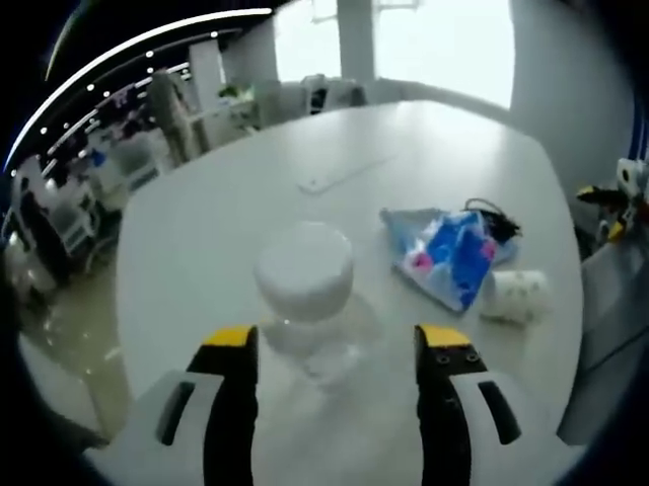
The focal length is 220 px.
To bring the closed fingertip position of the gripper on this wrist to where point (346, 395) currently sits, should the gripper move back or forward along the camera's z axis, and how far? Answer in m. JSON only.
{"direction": "forward", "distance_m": 0.038}

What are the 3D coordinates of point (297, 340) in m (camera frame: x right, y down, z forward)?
(-0.038, 0.108, 0.207)

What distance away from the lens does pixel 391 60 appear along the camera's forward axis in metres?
1.947

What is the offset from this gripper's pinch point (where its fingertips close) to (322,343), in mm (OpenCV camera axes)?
(-8, 59, 80)

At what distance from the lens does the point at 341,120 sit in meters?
0.861

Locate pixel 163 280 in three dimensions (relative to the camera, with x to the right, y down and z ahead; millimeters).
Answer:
(-276, 70, 265)

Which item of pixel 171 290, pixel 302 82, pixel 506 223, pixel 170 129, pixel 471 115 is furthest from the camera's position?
pixel 302 82

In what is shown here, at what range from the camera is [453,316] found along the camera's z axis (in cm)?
21.2

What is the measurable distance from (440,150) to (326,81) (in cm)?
239.3

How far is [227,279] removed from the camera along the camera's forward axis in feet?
0.881

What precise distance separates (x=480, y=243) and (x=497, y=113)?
2.378m

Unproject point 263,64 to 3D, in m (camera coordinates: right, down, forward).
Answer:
(-1.527, -3.788, 3.357)

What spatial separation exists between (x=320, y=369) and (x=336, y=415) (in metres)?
0.052

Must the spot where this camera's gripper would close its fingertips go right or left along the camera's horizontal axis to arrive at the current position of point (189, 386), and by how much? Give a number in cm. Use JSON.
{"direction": "left", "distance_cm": 4.8}

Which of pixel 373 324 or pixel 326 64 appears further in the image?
pixel 326 64

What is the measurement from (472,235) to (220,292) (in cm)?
35.3

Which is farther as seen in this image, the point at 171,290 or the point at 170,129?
the point at 170,129

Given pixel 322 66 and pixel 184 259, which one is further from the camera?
pixel 322 66

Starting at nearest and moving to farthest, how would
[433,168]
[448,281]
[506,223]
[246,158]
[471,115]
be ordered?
[448,281] < [506,223] < [433,168] < [246,158] < [471,115]

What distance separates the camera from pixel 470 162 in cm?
52.6

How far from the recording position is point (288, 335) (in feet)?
0.693

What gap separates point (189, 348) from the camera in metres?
0.191

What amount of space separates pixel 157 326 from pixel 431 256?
38.3cm

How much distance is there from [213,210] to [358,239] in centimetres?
30.5

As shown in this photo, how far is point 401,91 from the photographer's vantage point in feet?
7.114

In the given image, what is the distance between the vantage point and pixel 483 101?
5.035 feet

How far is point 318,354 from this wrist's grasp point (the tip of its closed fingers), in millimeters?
99
